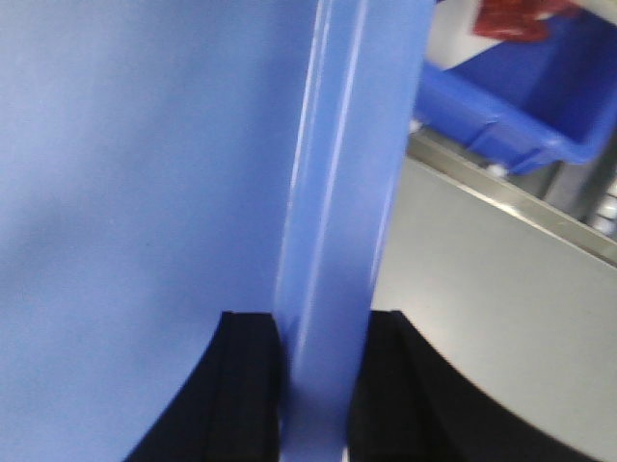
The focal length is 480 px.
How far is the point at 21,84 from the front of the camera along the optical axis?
0.544 ft

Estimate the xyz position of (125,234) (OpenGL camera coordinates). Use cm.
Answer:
(-6.4, -0.7, -16.7)

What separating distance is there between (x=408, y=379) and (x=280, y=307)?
0.043 meters

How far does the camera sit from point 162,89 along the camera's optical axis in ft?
0.536

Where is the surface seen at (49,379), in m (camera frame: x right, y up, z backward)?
(-0.092, -0.059, -0.170)

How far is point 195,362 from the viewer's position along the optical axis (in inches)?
6.61

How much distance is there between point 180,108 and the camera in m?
0.164

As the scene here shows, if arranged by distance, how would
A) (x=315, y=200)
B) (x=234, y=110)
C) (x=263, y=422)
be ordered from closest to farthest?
(x=263, y=422) < (x=315, y=200) < (x=234, y=110)

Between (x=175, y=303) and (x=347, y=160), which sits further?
(x=175, y=303)

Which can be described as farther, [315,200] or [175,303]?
[175,303]

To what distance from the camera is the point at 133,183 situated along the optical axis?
0.538 ft

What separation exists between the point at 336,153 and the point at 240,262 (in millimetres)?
82

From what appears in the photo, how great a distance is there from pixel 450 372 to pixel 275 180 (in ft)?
0.308

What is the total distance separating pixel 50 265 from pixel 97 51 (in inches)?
3.00

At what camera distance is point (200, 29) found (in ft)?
0.517

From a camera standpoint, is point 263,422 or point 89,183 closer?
point 263,422

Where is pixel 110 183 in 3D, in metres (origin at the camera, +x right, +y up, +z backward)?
(-0.068, 0.011, -0.164)

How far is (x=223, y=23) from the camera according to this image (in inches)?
6.12

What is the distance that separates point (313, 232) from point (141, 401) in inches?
4.40

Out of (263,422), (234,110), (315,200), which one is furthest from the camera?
(234,110)

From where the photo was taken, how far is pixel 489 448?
0.062m

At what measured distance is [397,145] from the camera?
0.092 m
